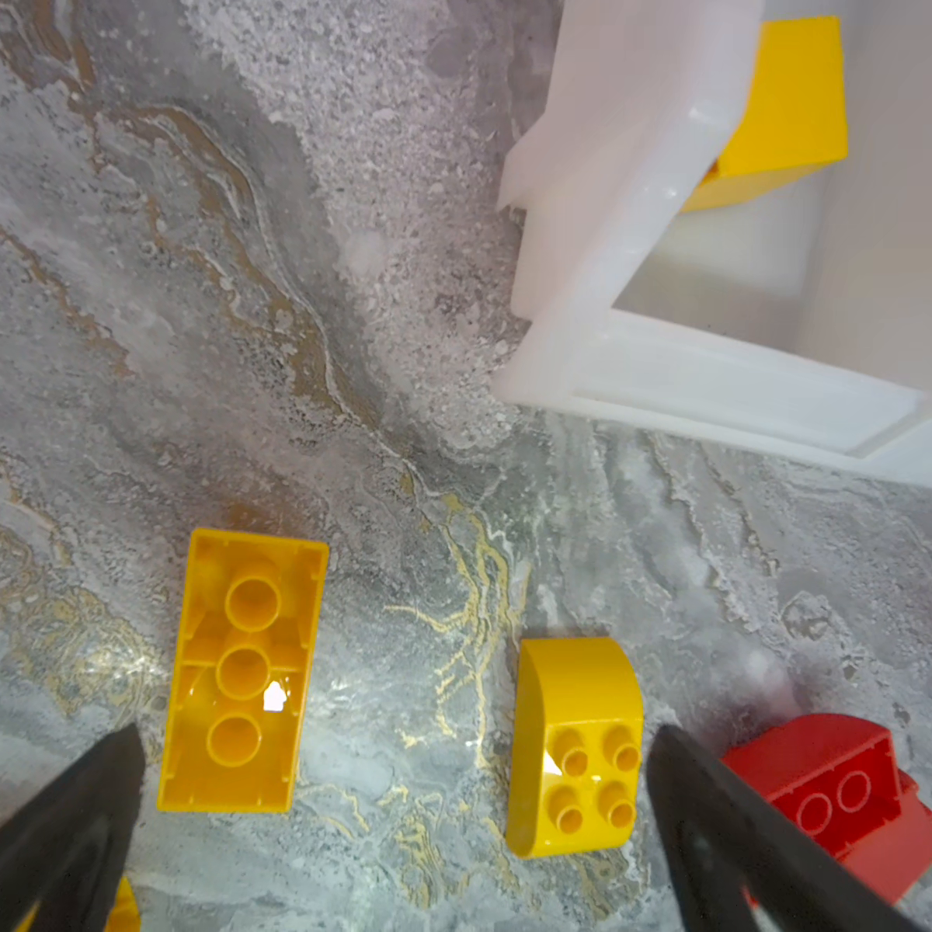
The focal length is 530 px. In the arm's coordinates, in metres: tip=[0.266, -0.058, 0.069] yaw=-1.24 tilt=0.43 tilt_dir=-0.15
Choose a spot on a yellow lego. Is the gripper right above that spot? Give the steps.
Yellow lego: pixel (253, 584)
Spot straight below the gripper: (347, 623)
Offset right in the picture ≈ -0.025 m
Offset up in the picture ≈ 0.019 m
Picture right, in the arm's axes = (cos(yaw), sin(yaw)) = (cos(-1.24), sin(-1.24)) = (0.325, -0.946)
Picture up, in the arm's axes = (-sin(yaw), cos(yaw)) = (0.946, 0.325)
Move = offset right × picture right + offset up × picture up = -0.025 × (0.325, -0.946) + 0.019 × (0.946, 0.325) = (0.010, 0.030) m
New position = tip + move = (0.266, -0.058) + (0.010, 0.030) = (0.276, -0.028) m
Distance to move = √(0.010² + 0.030²) = 0.032 m
Lined up (within 0.02 m)? 0.032 ≥ 0.02, so no
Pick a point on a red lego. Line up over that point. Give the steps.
Red lego: pixel (822, 765)
Spot straight below the gripper: (347, 623)
Offset right in the picture ≈ 0.148 m
Offset up in the picture ≈ -0.048 m
Picture right, in the arm's axes = (cos(yaw), sin(yaw)) = (cos(-1.24), sin(-1.24)) = (0.325, -0.946)
Picture up, in the arm's axes = (-sin(yaw), cos(yaw)) = (0.946, 0.325)
Move = offset right × picture right + offset up × picture up = 0.148 × (0.325, -0.946) + (-0.048) × (0.946, 0.325) = (0.003, -0.156) m
New position = tip + move = (0.266, -0.058) + (0.003, -0.156) = (0.269, -0.214) m
Distance to move = √(0.003² + (-0.156)²) = 0.156 m
Lined up before moving (within 0.02 m)? 0.156 ≥ 0.02, so no
